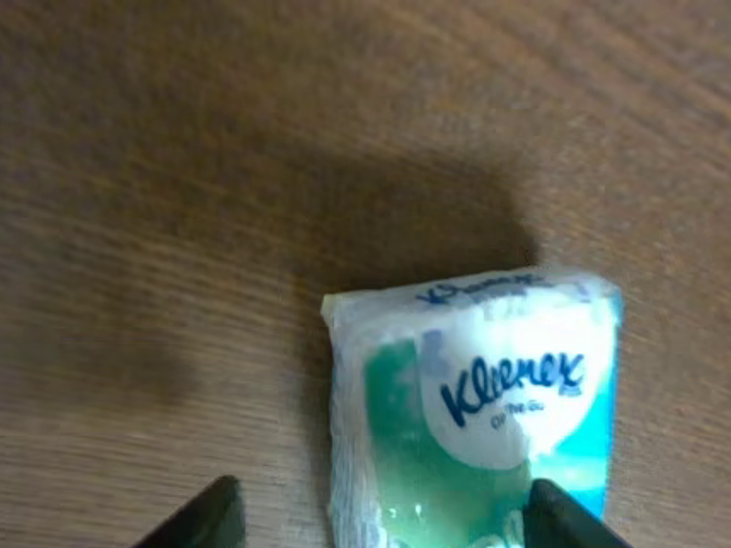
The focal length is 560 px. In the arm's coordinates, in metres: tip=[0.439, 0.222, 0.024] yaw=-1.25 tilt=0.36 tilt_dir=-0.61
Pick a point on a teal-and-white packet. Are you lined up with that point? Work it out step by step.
Teal-and-white packet: pixel (476, 356)
Where the gripper would land: (380, 507)
Gap right in the image ≈ 0.013 m
Gap up in the image ≈ 0.028 m
Image right, in the arm's axes = (cos(yaw), sin(yaw)) = (cos(-1.25), sin(-1.25)) = (0.315, -0.949)
Image up, in the arm's axes = (-sin(yaw), cos(yaw)) = (0.949, 0.315)
Move = gap right · image right + gap up · image up = 0.013 · (0.315, -0.949) + 0.028 · (0.949, 0.315) = (0.031, -0.004) m
Target = tip + move = (0.439, 0.222) + (0.031, -0.004) = (0.470, 0.218) m
Length of the move = √(0.031² + (-0.004)²) = 0.031 m
Lined up (within 0.02 m)? 0.031 ≥ 0.02, so no
